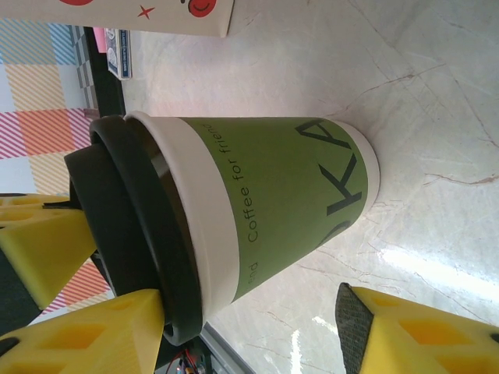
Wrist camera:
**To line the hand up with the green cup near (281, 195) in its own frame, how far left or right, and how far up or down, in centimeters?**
Right 1.1 centimeters; up 2.2 centimeters.

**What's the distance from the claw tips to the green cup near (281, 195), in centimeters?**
Roughly 3.8 centimeters.

